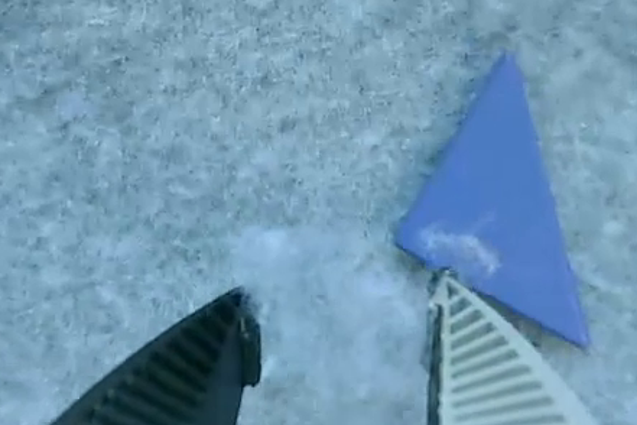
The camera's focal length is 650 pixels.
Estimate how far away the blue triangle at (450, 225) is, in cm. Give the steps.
True size ≈ 3.5 cm
Endpoints: (394, 240), (553, 199)
Apparent size = √((553 - 394)² + (240 - 199)²) = 164 px
Distance from the camera = focal length × true size / apparent size = 650 × 3.5 / 164 = 13.9 cm
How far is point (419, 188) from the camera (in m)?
0.149
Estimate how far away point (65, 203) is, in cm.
16.5
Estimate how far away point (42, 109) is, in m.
0.163
